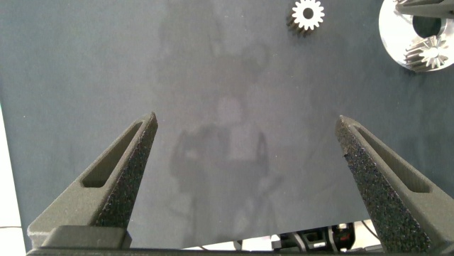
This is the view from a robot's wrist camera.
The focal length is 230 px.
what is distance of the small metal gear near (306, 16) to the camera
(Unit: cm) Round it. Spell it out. thirty centimetres
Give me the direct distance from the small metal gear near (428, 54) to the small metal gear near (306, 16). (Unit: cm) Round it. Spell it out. sixteen centimetres
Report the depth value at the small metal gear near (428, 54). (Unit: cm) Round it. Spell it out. thirty centimetres
